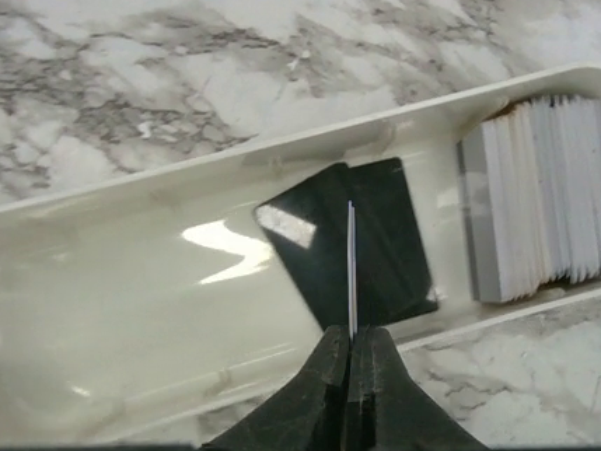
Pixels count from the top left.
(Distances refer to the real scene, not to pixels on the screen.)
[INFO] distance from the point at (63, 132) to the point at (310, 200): 5 inches
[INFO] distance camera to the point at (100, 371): 13 inches
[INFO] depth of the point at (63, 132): 13 inches
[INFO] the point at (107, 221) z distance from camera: 13 inches
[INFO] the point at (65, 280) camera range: 13 inches
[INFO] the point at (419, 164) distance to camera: 13 inches
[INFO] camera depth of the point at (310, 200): 13 inches
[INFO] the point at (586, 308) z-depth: 13 inches
